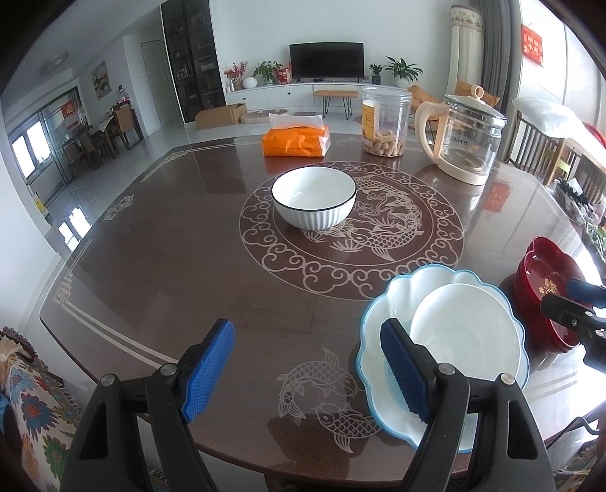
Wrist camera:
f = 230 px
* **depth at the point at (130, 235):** 14 in
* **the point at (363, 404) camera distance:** 7 in
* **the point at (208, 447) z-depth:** 6 in
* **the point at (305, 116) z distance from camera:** 17 in
